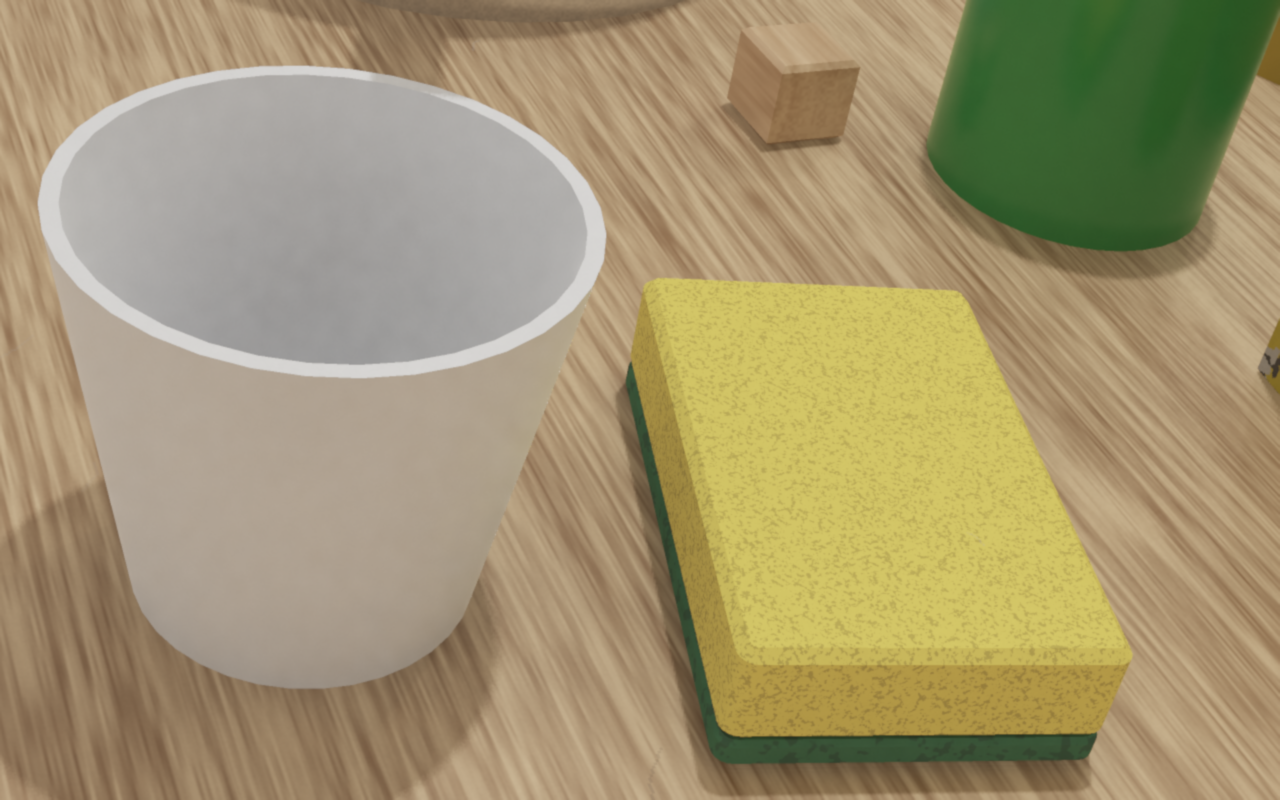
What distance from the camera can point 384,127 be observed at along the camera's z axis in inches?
13.62

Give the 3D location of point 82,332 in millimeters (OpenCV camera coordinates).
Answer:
(-83, -10, 292)

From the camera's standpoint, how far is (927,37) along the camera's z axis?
0.567 metres

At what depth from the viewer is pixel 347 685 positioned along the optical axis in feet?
1.100

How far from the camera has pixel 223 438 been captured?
11.31 inches

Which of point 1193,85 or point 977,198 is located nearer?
point 1193,85

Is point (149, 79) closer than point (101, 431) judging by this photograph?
No

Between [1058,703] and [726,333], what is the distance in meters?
0.099

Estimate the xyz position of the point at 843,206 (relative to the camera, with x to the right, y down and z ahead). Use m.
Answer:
(0.051, -0.048, 0.486)

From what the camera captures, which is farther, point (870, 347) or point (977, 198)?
point (977, 198)

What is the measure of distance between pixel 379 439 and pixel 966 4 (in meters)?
0.259

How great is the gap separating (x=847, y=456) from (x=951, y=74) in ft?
0.555

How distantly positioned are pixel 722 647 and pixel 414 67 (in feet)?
0.756

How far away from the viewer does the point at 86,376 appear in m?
0.302

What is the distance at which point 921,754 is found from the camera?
1.114ft

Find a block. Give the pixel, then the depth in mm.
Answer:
(792, 82), 492 mm

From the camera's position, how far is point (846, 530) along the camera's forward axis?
13.61 inches

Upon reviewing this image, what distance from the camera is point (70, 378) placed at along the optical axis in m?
0.388
